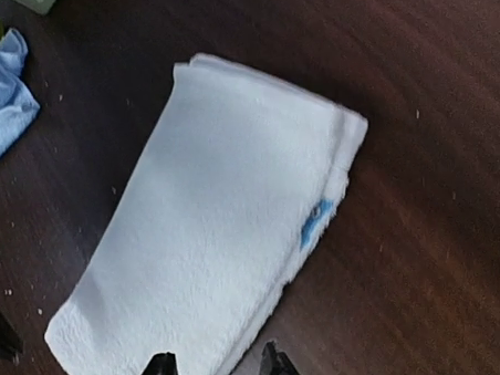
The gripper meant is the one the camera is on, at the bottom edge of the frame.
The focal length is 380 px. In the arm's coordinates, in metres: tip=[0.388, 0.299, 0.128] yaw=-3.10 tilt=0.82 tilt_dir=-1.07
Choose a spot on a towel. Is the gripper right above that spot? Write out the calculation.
Towel: pixel (236, 187)
Going straight down, the gripper lands at: (309, 322)
Offset right in the image ≈ -0.036 m
Offset up in the image ≈ 0.080 m
Image right, in the arm's axes = (cos(yaw), sin(yaw)) = (cos(-3.10), sin(-3.10)) = (-0.999, -0.042)
Image up, in the arm's axes = (-sin(yaw), cos(yaw)) = (0.042, -0.999)
Move = offset right × image right + offset up × image up = -0.036 × (-0.999, -0.042) + 0.080 × (0.042, -0.999) = (0.039, -0.078) m
Goal = tip + move = (0.388, 0.299) + (0.039, -0.078) = (0.427, 0.221) m
Distance to move = √(0.039² + (-0.078)²) = 0.087 m
Lined up (within 0.02 m)? 0.087 ≥ 0.02, so no
